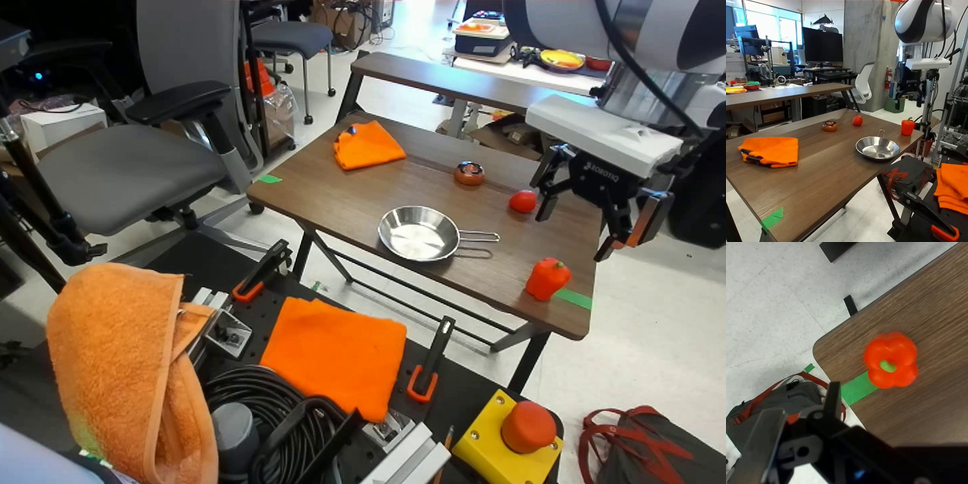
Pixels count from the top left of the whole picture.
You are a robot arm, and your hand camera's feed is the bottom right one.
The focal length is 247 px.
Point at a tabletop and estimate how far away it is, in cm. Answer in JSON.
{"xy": [952, 329], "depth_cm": 25.2}
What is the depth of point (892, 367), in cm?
19.9
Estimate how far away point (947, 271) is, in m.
0.238
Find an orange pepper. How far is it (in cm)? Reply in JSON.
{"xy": [890, 360], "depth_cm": 20.3}
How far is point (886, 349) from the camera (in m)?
0.203
